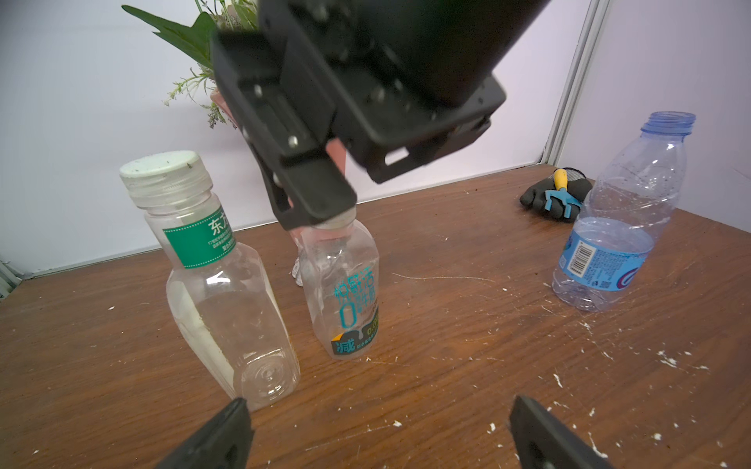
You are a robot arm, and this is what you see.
**Report fingertip-to-dark-labelled bottle seen at (346,292) range.**
I'd put it at 14.1 centimetres.

**Fingertips to the blue-labelled bottle seen at (609,243): how far?**
It's 29.5 centimetres.

